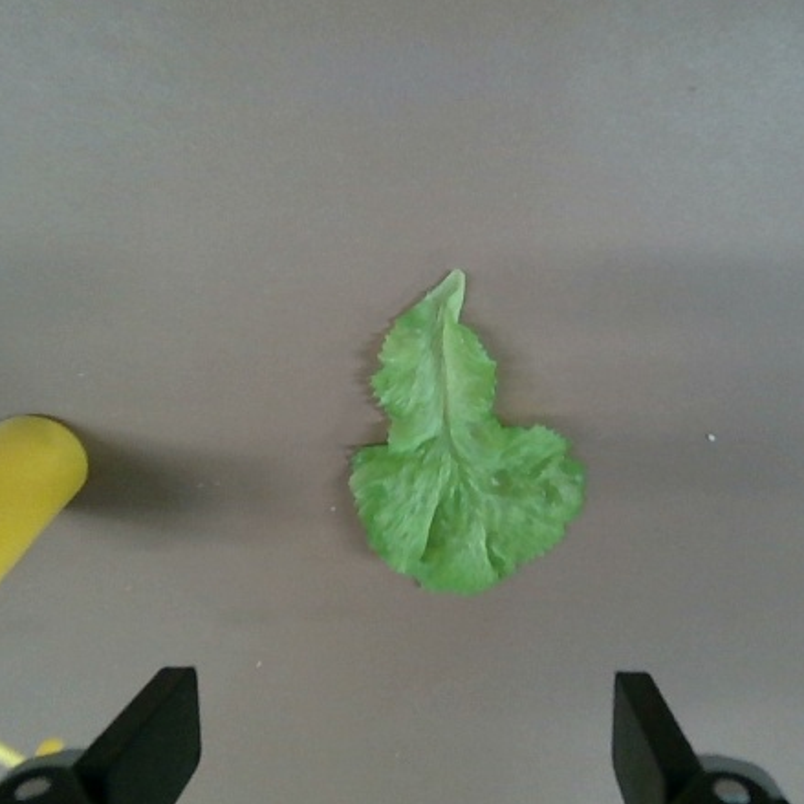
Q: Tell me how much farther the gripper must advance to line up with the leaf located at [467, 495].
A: About 8.1 inches
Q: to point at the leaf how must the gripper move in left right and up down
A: Right 0.7 inches / up 0.1 inches
